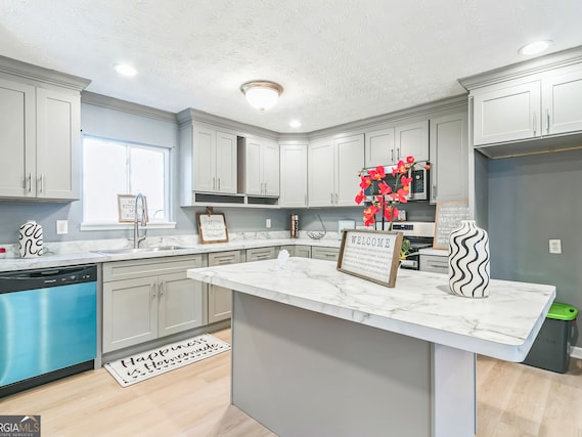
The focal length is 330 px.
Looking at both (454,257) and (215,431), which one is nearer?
(454,257)

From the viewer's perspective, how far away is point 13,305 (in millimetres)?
2318

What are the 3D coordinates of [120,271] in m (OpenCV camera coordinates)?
(-1.45, 0.45, 2.84)

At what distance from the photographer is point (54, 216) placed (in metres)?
3.03

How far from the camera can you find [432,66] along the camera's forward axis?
2.56 meters

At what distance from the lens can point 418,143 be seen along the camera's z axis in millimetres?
3517

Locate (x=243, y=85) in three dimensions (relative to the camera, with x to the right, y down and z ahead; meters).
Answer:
(-0.42, -1.19, 2.95)

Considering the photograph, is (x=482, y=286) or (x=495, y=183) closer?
(x=482, y=286)

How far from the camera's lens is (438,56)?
7.92 ft

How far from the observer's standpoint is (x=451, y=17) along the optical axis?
1.95 metres

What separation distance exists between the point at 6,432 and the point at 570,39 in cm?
434

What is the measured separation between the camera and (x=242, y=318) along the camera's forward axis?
6.72 ft

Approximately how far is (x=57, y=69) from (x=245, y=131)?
202 centimetres

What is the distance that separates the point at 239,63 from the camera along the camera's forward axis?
257cm

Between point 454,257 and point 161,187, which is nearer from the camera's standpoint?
point 454,257

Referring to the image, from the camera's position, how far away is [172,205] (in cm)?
384

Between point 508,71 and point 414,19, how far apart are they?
3.73 ft

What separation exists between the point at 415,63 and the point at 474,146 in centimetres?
89

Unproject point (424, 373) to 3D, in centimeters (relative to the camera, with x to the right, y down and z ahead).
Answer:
(51, 58, 121)

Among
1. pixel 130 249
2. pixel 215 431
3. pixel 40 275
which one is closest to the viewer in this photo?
pixel 215 431

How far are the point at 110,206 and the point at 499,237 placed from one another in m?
3.90

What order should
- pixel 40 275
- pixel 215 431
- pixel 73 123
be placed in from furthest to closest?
pixel 73 123, pixel 40 275, pixel 215 431

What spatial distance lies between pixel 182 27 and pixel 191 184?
6.10ft
